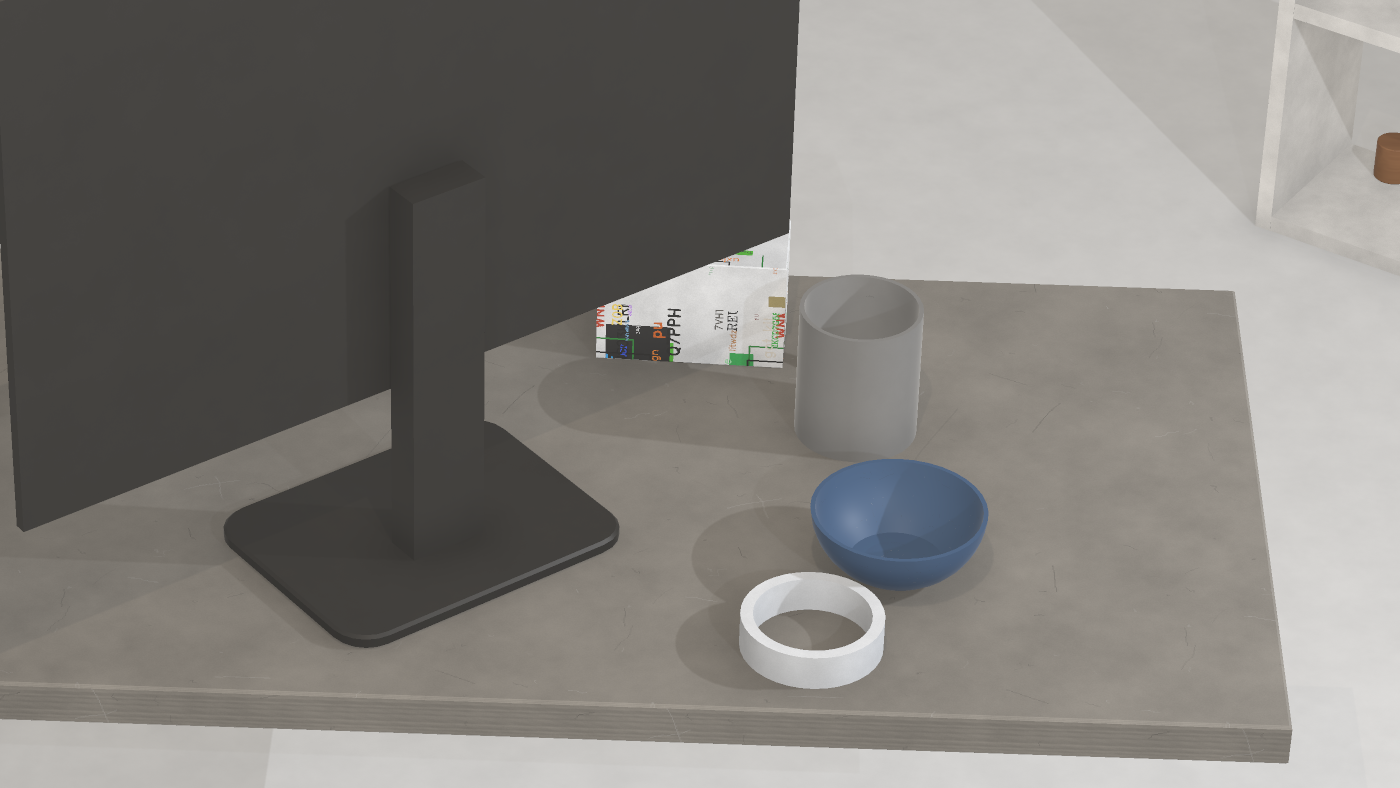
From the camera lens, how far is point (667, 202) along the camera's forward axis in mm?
3228

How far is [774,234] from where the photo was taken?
3308 mm

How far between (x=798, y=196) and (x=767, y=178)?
1.60 meters

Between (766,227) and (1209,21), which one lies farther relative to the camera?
(1209,21)

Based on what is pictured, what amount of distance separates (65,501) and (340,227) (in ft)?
0.78

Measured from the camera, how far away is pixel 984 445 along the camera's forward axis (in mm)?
3343

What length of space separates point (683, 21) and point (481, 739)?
1129 mm

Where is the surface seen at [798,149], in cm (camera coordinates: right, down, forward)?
(9.8, -24.4, 495.2)

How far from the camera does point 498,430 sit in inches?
130.82

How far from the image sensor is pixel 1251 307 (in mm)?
4733

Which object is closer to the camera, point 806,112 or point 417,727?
point 417,727

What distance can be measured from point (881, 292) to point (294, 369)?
0.45 metres

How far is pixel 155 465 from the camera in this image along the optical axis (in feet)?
10.01

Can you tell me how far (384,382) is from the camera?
10.308 feet

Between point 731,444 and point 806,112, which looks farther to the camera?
point 806,112

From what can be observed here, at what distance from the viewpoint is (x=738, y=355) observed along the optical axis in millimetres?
3409

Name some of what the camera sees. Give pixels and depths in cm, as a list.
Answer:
- mug (858, 368): 328.0 cm
- bowl (898, 522): 324.9 cm

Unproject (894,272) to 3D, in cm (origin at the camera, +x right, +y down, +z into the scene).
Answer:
(18.7, -11.7, 476.6)
